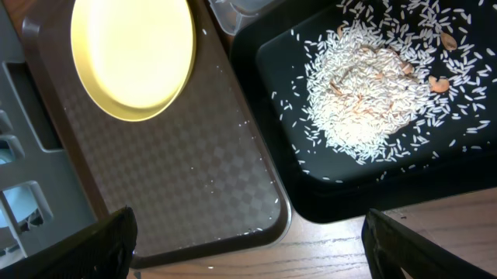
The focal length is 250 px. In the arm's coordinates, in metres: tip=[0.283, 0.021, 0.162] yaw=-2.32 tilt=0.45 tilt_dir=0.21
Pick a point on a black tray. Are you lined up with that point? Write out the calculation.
Black tray: pixel (266, 49)
Going straight down, the gripper lands at: (310, 146)
Gap right in the image ≈ -0.047 m
Gap up in the image ≈ 0.094 m
Image right, in the arm's axes = (cos(yaw), sin(yaw)) = (cos(-2.32), sin(-2.32)) = (-0.681, -0.732)
Image up, in the arm's axes = (-sin(yaw), cos(yaw)) = (0.732, -0.681)
Move = gap right × image right + gap up × image up = -0.047 × (-0.681, -0.732) + 0.094 × (0.732, -0.681) = (0.101, -0.030) m
Goal = tip + move = (0.283, 0.021) + (0.101, -0.030) = (0.384, -0.009) m
Distance to move = √(0.101² + (-0.030)²) = 0.105 m
Lined up (within 0.02 m)? 0.105 ≥ 0.02, so no
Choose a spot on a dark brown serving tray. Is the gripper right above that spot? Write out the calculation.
Dark brown serving tray: pixel (178, 165)
Going straight down, the gripper lands at: (310, 146)
Gap right in the image ≈ -0.161 m
Gap up in the image ≈ -0.039 m
Image right, in the arm's axes = (cos(yaw), sin(yaw)) = (cos(-2.32), sin(-2.32)) = (-0.681, -0.732)
Image up, in the arm's axes = (-sin(yaw), cos(yaw)) = (0.732, -0.681)
Move = gap right × image right + gap up × image up = -0.161 × (-0.681, -0.732) + (-0.039) × (0.732, -0.681) = (0.081, 0.144) m
Goal = tip + move = (0.283, 0.021) + (0.081, 0.144) = (0.364, 0.165) m
Distance to move = √(0.081² + 0.144²) = 0.165 m
Lined up (within 0.02 m)? 0.165 ≥ 0.02, so no
